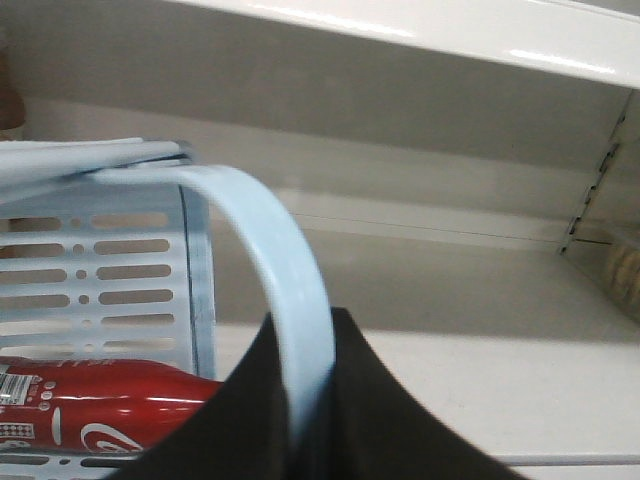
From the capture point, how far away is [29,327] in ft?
0.892

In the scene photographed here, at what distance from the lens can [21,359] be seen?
10.20 inches

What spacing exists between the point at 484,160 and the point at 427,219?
0.342 ft

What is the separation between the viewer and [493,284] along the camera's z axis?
1.935 ft

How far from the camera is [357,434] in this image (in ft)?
0.231

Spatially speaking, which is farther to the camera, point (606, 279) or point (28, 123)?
point (606, 279)

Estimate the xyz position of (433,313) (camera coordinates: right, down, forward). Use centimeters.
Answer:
(13.1, 9.8, 51.0)

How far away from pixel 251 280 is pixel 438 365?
0.619 ft

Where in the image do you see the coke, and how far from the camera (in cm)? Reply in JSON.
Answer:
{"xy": [111, 410], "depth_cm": 23.6}

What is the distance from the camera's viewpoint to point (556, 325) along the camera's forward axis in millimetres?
534

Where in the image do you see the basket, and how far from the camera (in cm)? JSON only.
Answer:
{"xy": [111, 260], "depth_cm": 26.6}

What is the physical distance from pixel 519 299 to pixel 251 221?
1.785ft

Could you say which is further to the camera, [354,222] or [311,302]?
[354,222]

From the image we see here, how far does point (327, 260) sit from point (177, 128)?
23.1 centimetres

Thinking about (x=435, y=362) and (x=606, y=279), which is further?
(x=606, y=279)

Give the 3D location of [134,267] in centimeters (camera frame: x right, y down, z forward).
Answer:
(-9.2, 2.6, 26.4)

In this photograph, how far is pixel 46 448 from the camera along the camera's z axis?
0.241 meters

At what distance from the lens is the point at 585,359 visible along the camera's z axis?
0.488 m

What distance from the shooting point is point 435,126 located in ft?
1.975
